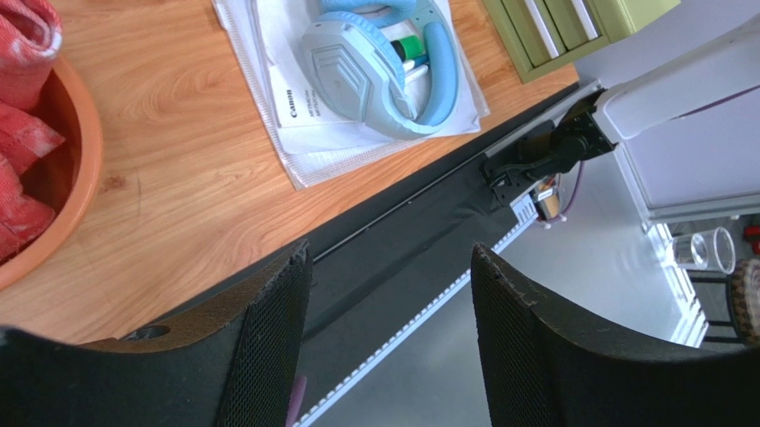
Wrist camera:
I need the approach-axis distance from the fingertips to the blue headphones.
roughly 27.6 cm
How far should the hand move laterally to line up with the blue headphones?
left: 4.0 cm
